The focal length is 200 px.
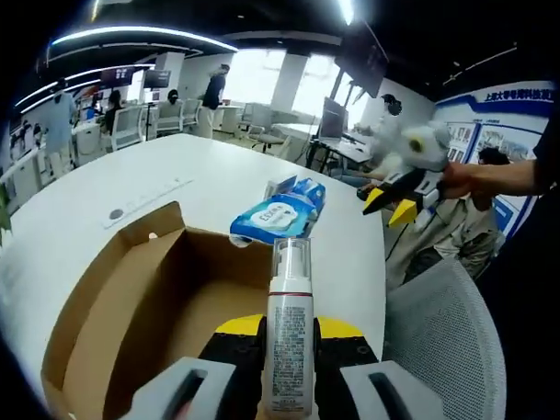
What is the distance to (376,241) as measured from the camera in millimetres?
460

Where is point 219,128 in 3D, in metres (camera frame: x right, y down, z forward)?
(-1.407, -1.907, 4.056)

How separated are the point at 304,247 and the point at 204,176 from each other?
0.52 m

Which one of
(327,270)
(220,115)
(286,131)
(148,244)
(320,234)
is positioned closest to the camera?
(148,244)

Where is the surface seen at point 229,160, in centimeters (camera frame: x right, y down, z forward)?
(-19.7, -19.5, 72.4)

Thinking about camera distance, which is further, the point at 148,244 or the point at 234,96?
the point at 234,96

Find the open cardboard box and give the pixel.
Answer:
(125, 328)

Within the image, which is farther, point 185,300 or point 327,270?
point 327,270

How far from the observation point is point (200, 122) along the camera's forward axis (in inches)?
120.22

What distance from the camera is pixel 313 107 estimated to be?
3926mm

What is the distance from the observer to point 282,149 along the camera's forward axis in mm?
2297

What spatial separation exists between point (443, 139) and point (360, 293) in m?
0.30

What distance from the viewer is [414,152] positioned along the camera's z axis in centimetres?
23.4

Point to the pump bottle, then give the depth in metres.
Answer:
[289,328], 0.089 metres

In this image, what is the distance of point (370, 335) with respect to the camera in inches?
9.05

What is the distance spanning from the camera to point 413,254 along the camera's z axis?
3.033 feet

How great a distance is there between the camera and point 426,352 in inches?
6.40

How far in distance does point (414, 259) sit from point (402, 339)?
859mm

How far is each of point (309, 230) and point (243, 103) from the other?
4.68 meters
